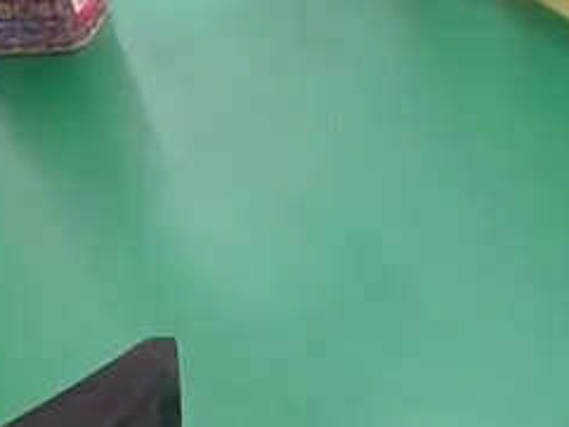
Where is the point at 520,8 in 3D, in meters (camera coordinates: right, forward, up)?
(0.108, 0.346, 0.093)

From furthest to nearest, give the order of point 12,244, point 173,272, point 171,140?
point 171,140
point 12,244
point 173,272

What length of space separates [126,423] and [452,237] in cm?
18.2

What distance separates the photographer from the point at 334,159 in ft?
0.937

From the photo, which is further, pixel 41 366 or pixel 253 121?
pixel 253 121

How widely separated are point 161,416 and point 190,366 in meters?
0.135

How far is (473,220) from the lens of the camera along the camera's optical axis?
0.251 m

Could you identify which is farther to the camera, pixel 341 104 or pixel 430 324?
pixel 341 104

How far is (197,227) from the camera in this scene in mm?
269

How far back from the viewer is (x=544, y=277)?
22.8cm

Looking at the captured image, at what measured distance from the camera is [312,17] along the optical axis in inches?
14.55

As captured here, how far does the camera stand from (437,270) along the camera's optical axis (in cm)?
23.7

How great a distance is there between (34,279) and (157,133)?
0.275ft

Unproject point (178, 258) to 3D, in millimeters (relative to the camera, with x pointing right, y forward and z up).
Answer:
(-35, 260, -15)

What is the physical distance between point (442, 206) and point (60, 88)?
19.2 cm

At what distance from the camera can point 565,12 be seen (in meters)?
0.332

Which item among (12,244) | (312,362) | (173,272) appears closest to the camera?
(312,362)

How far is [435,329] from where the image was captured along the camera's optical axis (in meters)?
0.220

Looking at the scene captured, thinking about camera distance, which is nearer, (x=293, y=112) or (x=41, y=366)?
(x=41, y=366)

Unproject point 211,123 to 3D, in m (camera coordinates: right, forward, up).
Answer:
(-0.029, 0.315, 0.036)

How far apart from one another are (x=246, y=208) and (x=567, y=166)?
0.113m

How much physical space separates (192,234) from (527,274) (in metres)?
0.113

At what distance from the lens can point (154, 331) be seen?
23.7 centimetres
